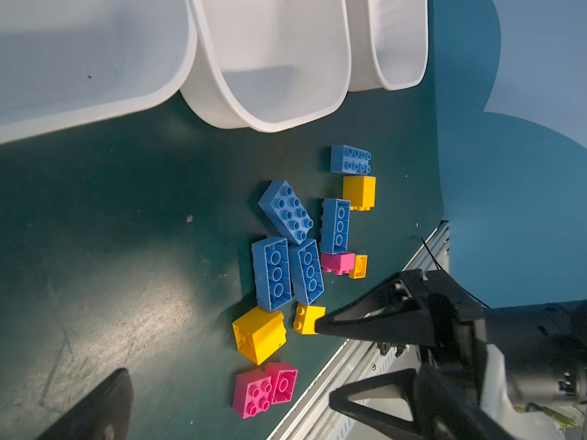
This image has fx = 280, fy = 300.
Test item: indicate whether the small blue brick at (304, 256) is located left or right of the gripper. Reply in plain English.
Right, I think.
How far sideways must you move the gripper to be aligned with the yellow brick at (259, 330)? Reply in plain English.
Something like 0.9cm left.
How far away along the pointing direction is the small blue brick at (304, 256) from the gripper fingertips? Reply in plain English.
About 19.3cm.
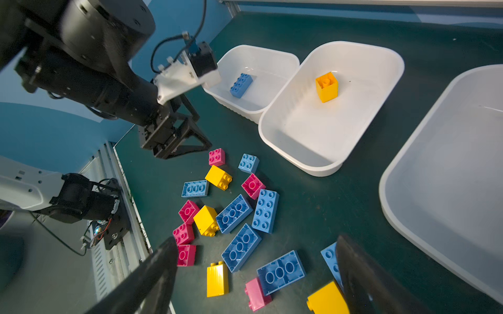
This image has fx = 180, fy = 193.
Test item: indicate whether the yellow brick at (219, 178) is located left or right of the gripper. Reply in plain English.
Left, I think.
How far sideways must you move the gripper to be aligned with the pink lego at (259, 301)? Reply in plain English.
Something like 1.0cm right.
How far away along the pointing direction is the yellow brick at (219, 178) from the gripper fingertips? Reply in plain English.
About 23.3cm.
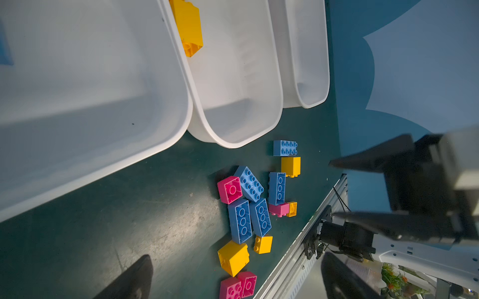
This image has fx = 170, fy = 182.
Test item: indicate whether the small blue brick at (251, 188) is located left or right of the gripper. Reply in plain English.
Right, I think.
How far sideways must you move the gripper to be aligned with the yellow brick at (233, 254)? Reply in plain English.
Something like 0.2cm left.
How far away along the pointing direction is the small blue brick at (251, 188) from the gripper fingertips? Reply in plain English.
About 18.7cm.
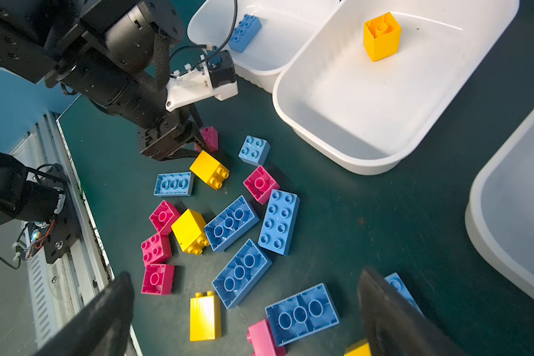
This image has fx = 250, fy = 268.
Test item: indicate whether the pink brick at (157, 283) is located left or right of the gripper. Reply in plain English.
Left, I think.
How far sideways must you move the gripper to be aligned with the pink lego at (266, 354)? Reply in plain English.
Something like 2.6cm right.
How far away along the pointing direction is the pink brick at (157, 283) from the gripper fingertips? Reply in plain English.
About 14.4cm.
